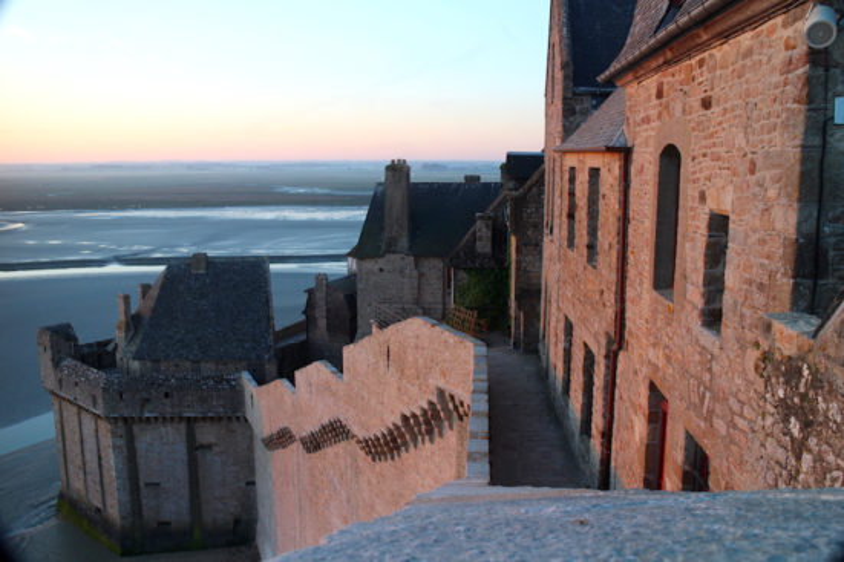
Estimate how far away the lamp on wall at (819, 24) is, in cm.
447.3
